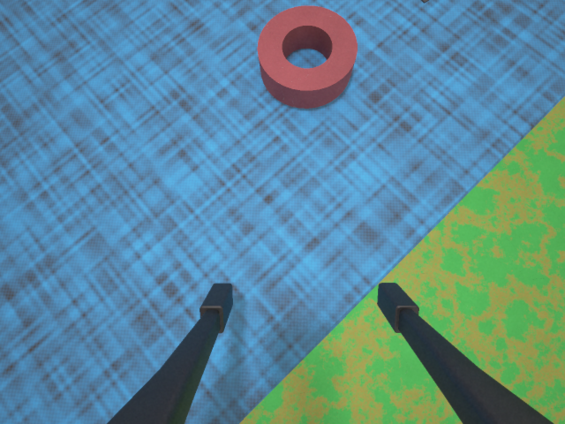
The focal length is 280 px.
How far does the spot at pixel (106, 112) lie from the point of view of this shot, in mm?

194 millimeters

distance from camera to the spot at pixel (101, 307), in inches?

6.6 inches

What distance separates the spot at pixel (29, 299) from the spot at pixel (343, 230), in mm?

194 millimeters

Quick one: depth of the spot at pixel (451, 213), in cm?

104.9 centimeters

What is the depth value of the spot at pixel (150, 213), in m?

0.178 meters

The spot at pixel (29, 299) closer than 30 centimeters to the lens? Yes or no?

yes

